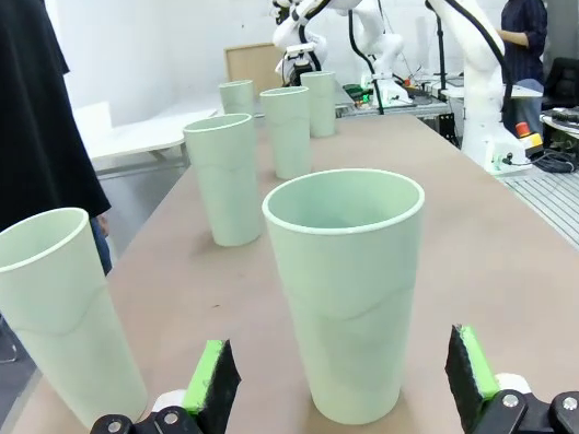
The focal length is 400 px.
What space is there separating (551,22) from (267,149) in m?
4.054

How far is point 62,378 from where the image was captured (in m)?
0.223

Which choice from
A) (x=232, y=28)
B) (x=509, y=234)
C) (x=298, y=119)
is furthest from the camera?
(x=232, y=28)

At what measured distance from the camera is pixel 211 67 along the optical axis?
11.551ft

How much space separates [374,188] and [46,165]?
617 millimetres

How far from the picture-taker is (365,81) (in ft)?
9.325

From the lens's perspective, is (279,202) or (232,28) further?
(232,28)

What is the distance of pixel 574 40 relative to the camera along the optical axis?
9.626 feet

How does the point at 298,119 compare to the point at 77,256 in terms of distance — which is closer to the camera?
the point at 77,256

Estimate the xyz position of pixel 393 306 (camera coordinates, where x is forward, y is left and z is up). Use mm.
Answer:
(202, -55, -48)

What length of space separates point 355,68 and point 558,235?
3159mm

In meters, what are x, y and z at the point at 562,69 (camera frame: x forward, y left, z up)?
(2.416, -2.095, 1.167)

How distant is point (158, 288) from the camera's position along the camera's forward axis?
44.9cm

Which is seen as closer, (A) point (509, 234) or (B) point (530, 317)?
(B) point (530, 317)

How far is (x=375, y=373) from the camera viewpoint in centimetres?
22.3

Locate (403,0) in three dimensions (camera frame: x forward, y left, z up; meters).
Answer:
(3.199, -1.029, 2.018)

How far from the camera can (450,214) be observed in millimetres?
520

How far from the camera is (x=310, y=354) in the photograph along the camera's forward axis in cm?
23.3

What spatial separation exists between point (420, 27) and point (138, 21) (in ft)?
7.705

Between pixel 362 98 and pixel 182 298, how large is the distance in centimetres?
235.3

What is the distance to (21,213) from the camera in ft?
1.850

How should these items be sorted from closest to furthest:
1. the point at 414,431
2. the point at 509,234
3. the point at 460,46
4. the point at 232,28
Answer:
the point at 414,431 → the point at 509,234 → the point at 460,46 → the point at 232,28

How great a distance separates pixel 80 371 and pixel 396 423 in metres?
0.220
